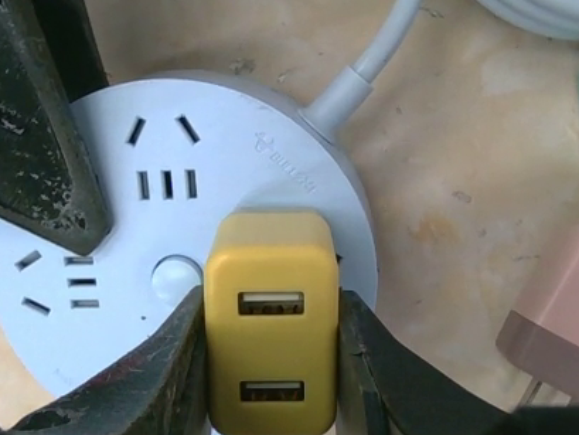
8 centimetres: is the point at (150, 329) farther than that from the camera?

Yes.

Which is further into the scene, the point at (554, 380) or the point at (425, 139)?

The point at (425, 139).

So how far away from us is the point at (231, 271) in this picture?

About 11.9 centimetres.

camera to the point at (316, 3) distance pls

About 20.4 centimetres.

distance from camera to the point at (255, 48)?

About 20.8 centimetres.

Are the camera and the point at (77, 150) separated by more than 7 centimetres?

Yes.

